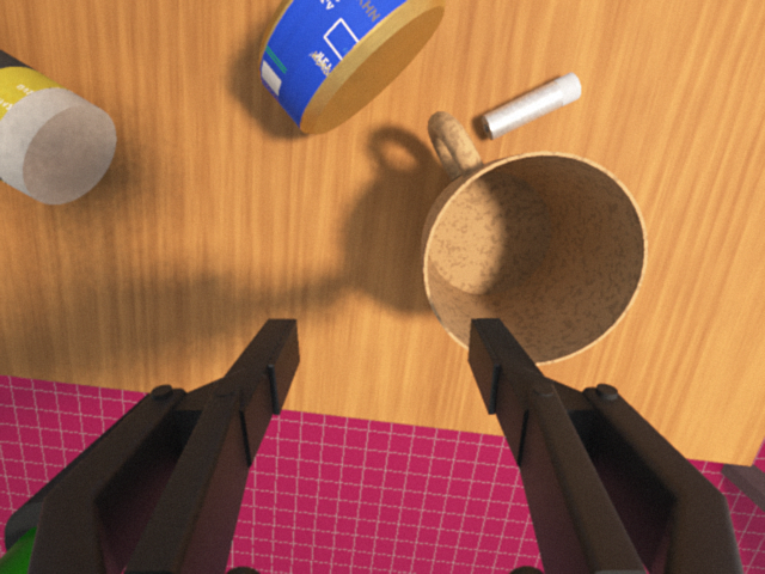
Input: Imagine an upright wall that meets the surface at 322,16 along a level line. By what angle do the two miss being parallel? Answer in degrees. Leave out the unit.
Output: 82
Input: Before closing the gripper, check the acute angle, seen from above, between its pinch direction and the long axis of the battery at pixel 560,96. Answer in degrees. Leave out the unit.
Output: 25
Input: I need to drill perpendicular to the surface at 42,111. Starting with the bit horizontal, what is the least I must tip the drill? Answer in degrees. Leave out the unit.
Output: 47
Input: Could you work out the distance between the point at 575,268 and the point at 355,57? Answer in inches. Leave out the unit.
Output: 6.0
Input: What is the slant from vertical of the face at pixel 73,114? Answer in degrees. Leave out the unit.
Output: 1
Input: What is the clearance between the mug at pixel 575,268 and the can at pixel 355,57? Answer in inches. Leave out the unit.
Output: 1.1
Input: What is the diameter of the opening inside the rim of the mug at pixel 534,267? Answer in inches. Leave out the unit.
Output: 3.4
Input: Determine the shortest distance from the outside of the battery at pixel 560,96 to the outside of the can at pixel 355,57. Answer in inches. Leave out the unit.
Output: 1.8
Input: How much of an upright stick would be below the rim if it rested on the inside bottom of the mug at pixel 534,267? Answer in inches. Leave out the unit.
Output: 3.3
